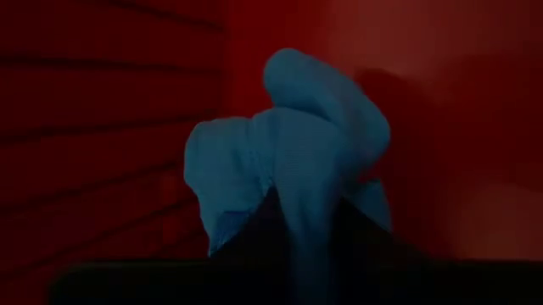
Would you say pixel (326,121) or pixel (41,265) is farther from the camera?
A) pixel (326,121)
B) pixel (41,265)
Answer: B
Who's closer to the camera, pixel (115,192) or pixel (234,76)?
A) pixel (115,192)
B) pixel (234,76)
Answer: A
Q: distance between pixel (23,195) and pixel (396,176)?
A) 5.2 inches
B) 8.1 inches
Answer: B
